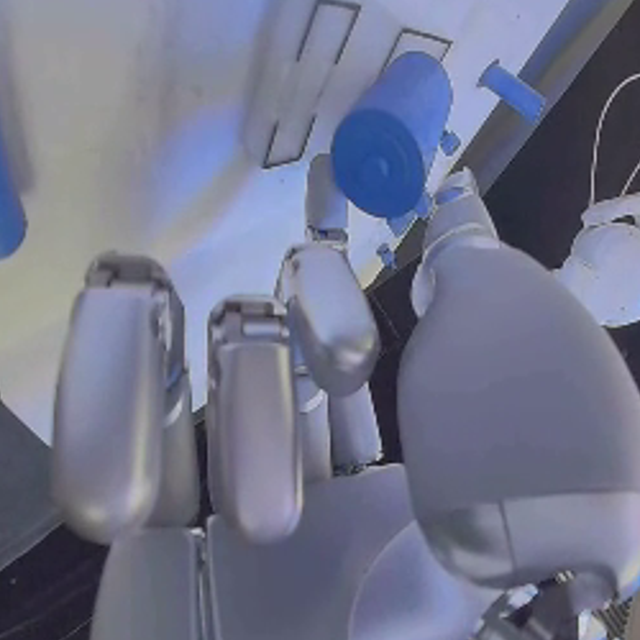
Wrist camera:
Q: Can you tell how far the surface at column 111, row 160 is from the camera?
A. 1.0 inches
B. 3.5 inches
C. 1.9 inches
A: B
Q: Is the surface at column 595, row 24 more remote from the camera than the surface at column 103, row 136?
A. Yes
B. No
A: A
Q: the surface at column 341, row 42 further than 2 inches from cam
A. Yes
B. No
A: A
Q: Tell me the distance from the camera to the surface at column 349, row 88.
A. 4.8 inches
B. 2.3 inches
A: A
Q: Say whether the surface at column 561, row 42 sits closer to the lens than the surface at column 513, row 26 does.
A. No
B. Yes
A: A
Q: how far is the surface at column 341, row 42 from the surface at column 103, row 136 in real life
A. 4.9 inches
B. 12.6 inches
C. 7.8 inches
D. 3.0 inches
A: D
